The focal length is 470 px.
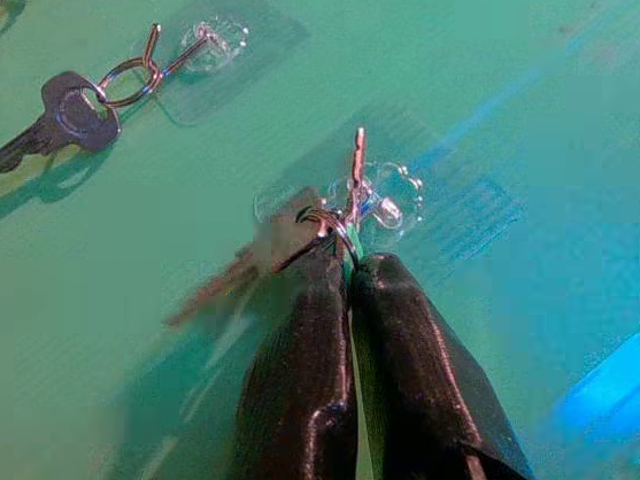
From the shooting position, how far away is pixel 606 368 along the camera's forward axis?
9.7 centimetres

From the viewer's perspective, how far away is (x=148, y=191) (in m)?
0.136

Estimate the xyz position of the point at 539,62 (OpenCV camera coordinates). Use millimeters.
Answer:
(61, -49, 130)

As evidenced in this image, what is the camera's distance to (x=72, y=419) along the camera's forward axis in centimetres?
11.3

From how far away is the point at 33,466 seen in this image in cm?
11.1

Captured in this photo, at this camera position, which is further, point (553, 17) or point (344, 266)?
point (553, 17)

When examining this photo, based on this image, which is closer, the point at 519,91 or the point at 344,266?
the point at 344,266

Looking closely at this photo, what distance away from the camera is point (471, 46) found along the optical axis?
13.6 centimetres

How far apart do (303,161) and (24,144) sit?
0.087m

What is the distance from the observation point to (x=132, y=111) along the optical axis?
0.488 feet

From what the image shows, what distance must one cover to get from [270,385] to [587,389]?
69 millimetres

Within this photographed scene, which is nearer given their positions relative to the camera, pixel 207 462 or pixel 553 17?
pixel 207 462

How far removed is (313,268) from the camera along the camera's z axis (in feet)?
0.319

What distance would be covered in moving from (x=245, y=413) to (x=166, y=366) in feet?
0.185

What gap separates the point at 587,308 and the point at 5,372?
0.474 ft

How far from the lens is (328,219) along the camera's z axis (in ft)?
0.382

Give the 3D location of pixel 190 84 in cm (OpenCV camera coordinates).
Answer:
(-4.2, -5.1, 14.9)
